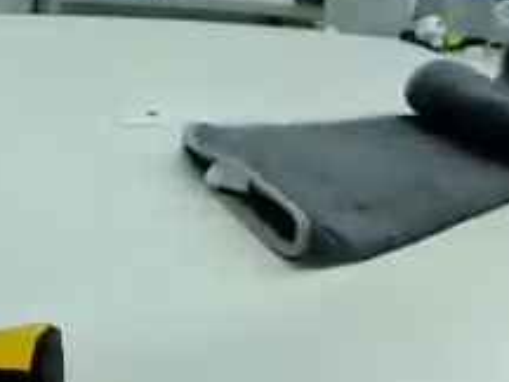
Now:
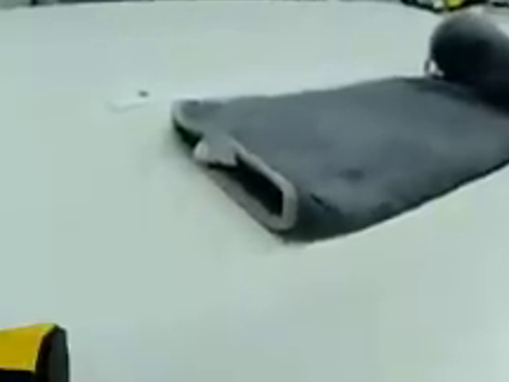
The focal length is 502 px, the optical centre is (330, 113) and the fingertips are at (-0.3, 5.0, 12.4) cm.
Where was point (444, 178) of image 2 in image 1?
[445, 215]
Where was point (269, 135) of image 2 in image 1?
[282, 164]
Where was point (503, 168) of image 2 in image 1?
[496, 209]
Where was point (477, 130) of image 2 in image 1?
[474, 172]
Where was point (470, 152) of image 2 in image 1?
[468, 191]
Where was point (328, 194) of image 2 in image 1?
[339, 225]
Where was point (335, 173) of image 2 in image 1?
[345, 205]
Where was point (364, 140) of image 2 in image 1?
[371, 175]
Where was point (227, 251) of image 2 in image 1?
[233, 272]
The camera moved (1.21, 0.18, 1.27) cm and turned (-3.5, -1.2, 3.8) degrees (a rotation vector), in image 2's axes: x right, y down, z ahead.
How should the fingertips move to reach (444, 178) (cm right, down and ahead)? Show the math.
In image 1: (445, 215)
Lens distortion: too large to triangulate
Depth by eye ~ 29.0 cm
Right of the camera = (x - centre x) * depth / focal length = (444 - 330) * 29.0 / 502 = 6.6 cm
Down from the camera = (y - centre y) * depth / focal length = (178 - 113) * 29.0 / 502 = 3.8 cm
Offset = (right, down, depth) - fingertips = (6.6, 3.8, 29.0) - (-0.3, 5.0, 12.4) = (6.9, -1.2, 16.6) cm
If I closed now, would that point be between the fingertips? no
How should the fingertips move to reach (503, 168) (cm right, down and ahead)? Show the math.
In image 1: (496, 209)
Lens distortion: small
Corrected for the turn = (496, 209) rotated by (3.5, 1.2, -3.8) degrees = (511, 167)
Parallax in x = 511 - 503 = 8 px, too small to triangulate
Depth by eye ~ 33.5 cm
Right of the camera ~ 12.1 cm
Down from the camera ~ 3.9 cm
Offset = (right, down, depth) - fingertips = (12.1, 3.9, 33.5) - (-0.3, 5.0, 12.4) = (12.4, -1.1, 21.1) cm
If I closed now, would that point be between the fingertips? no
